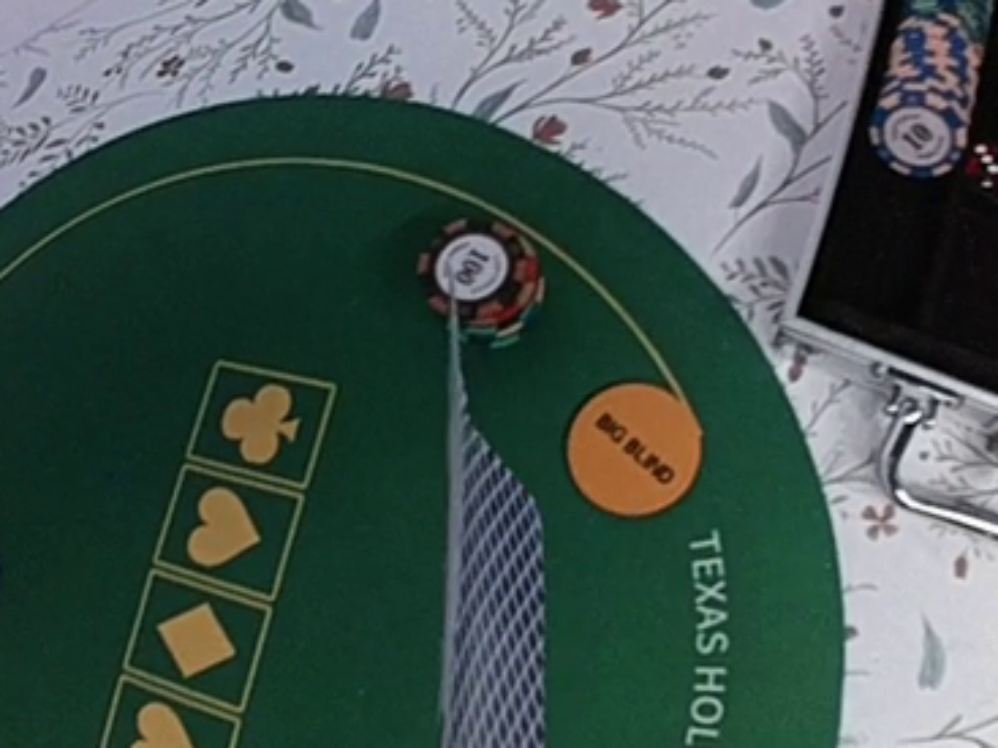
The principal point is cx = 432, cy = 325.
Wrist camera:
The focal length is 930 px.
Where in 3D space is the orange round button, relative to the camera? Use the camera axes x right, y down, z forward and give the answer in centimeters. (7.4, 3.9, 32.9)
